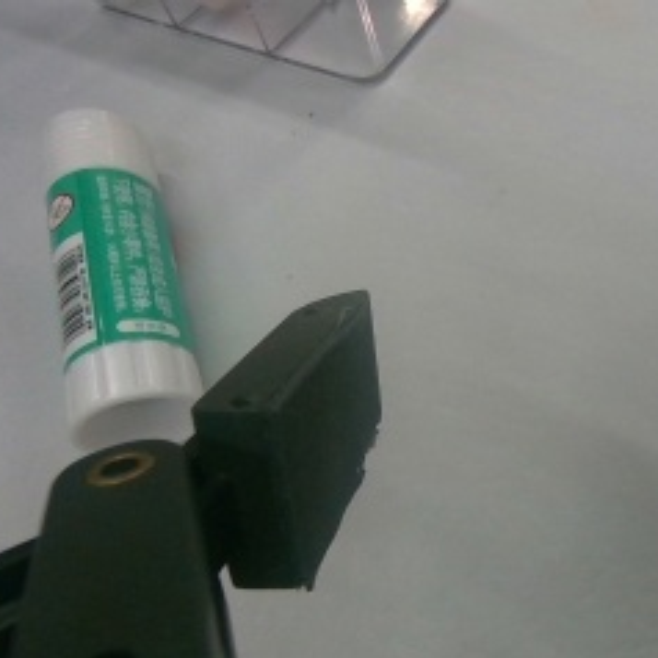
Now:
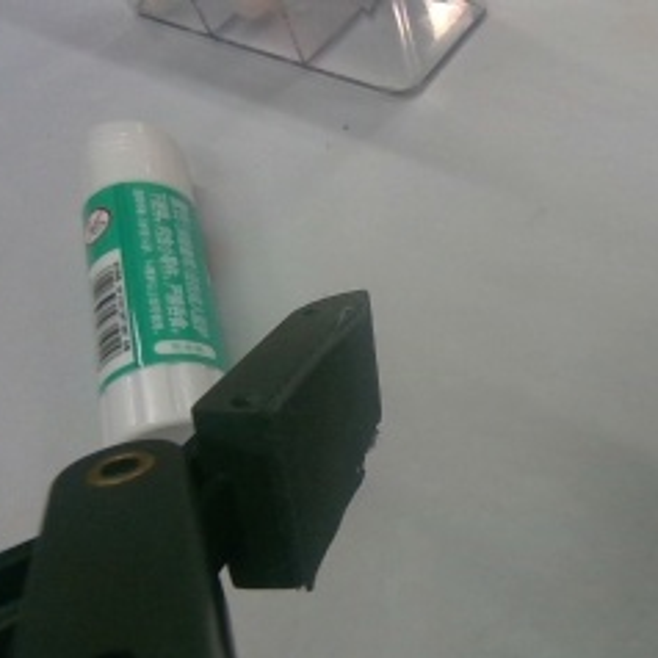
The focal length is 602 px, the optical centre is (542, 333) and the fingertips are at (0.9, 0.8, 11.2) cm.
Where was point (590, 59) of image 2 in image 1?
[552, 46]
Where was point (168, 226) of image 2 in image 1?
[131, 210]
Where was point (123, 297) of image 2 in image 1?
[86, 278]
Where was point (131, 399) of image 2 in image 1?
[94, 375]
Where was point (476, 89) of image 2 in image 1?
[440, 76]
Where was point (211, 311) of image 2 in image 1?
[175, 291]
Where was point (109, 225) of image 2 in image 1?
[72, 210]
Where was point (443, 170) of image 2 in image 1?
[408, 155]
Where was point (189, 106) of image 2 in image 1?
[154, 96]
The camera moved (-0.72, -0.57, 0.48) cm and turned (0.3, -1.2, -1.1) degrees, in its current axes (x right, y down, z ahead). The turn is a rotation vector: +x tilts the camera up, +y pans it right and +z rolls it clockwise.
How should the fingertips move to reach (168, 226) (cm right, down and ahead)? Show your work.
Match in image 1: (131, 210)
Lens distortion: small
With the camera's turn undone = (131, 210) rotated by (-0.3, 1.2, 1.1) degrees = (152, 207)
Parallax in y = 207 - 226 = -19 px
Pixels from centre = 207 - 333 = -126 px
Depth = (focal length * move down - pixels from centre * move ahead) / parallax = (602 * (-0.57) - (-126) * 0.48) / (-19) = (-343.14 - (-60.48)) / (-19) = -282.66 / (-19) = 14.9 cm
Right of the camera = (x - centre x) * depth / focal length = (168 - 542) * 14.9 / 602 = -9.3 cm
Down from the camera = (y - centre y) * depth / focal length = (226 - 333) * 14.9 / 602 = -2.6 cm
Offset = (right, down, depth) - fingertips = (-9.3, -2.6, 14.9) - (0.9, 0.8, 11.2) = (-10.2, -3.4, 3.7) cm
Is that point where the fingertips would close? no
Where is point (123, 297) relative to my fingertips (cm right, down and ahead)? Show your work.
Match in image 1: (86, 278)
Lens distortion: small
With the camera's turn undone = (86, 278) rotated by (-0.3, 1.2, 1.1) degrees = (107, 274)
Parallax in y = 274 - 297 = -23 px
Pixels from centre = 274 - 333 = -59 px
Depth = (focal length * move down - pixels from centre * move ahead) / parallax = (602 * (-0.57) - (-59) * 0.48) / (-23) = (-343.14 - (-28.32)) / (-23) = -314.82 / (-23) = 13.7 cm
Right of the camera = (x - centre x) * depth / focal length = (123 - 542) * 13.7 / 602 = -9.5 cm
Down from the camera = (y - centre y) * depth / focal length = (297 - 333) * 13.7 / 602 = -0.8 cm
Offset = (right, down, depth) - fingertips = (-9.5, -0.8, 13.7) - (0.9, 0.8, 11.2) = (-10.4, -1.6, 2.5) cm
Is that point where the fingertips would close? no
